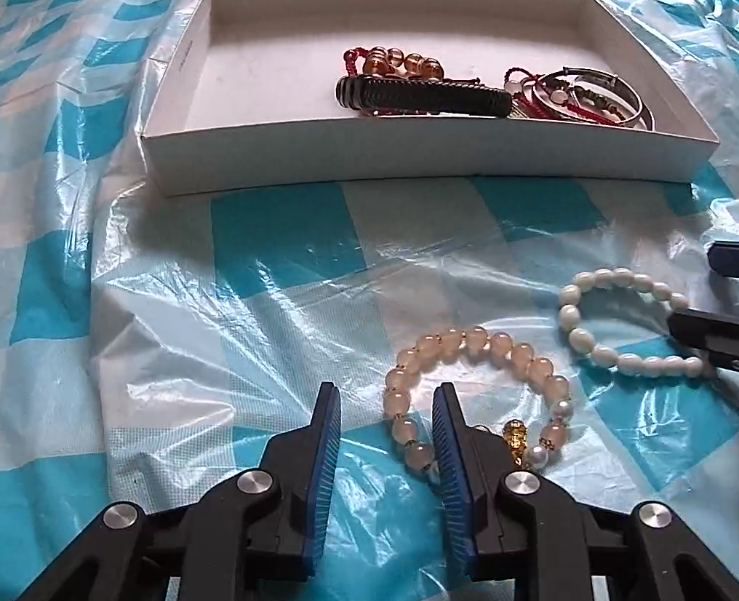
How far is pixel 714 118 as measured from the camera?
208mm

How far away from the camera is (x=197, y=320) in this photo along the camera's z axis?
0.457ft

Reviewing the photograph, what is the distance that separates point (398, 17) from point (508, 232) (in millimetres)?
198

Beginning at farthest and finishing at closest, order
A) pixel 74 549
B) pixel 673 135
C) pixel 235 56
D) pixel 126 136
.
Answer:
1. pixel 235 56
2. pixel 126 136
3. pixel 673 135
4. pixel 74 549

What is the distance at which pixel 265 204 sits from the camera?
0.178 meters

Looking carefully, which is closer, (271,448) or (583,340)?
(271,448)

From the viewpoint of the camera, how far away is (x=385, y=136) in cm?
16.9

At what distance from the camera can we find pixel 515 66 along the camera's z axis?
24.5 centimetres

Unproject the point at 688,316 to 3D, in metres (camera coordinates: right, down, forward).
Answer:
(0.121, 0.007, 0.139)

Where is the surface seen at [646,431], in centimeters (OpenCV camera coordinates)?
(8.9, 4.3, 12.1)

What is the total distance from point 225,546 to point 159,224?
14.2 cm

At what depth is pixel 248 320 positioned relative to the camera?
14.6cm

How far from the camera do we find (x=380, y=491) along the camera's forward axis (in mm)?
107

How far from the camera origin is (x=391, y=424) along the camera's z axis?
12.3 cm

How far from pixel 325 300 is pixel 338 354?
0.023 m

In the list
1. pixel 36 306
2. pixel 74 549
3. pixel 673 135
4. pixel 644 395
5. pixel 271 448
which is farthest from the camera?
pixel 673 135

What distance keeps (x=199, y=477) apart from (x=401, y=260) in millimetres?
103

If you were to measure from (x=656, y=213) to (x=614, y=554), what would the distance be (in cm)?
18.5

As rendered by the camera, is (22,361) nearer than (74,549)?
No

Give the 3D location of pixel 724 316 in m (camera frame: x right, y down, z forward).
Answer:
(0.130, 0.007, 0.127)

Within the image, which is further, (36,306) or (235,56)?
(235,56)

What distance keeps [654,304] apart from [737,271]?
4.9 cm

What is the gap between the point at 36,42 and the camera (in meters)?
0.278
